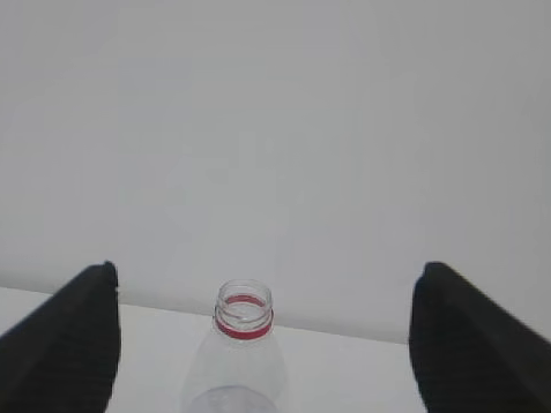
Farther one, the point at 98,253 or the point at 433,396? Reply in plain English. It would be the point at 98,253.
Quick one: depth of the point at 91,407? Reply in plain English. Roughly 102 mm from the viewpoint.
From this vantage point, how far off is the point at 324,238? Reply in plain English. About 579 mm.
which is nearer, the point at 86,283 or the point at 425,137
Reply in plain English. It looks like the point at 86,283 is nearer.
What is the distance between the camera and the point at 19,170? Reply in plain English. I'd say 574 mm.
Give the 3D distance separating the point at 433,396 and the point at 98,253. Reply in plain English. Somewhere around 554 mm.
